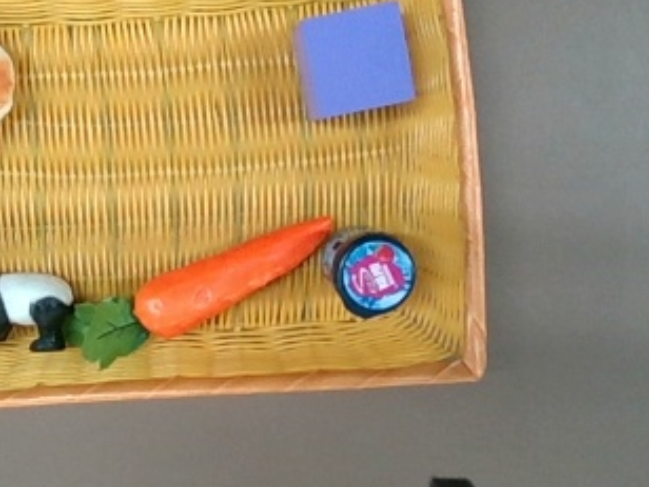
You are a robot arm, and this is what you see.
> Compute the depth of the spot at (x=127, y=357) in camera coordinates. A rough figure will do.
53 centimeters
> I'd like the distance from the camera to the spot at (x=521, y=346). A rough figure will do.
59 centimeters
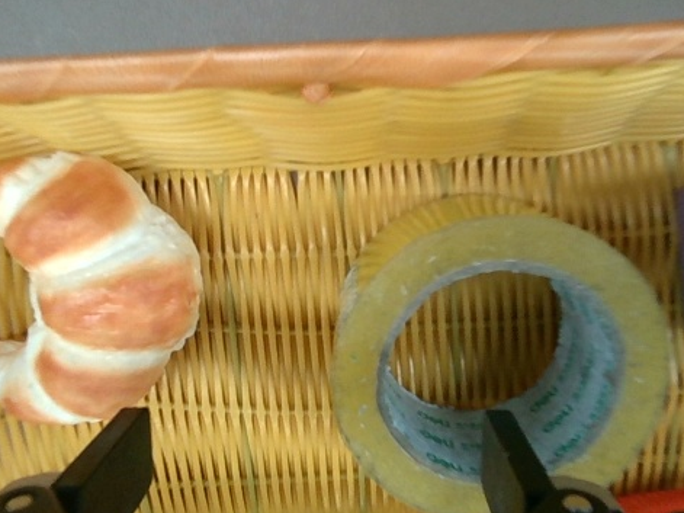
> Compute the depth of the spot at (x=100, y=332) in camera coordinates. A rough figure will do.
18 centimeters
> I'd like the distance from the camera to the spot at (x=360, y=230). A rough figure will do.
23 centimeters
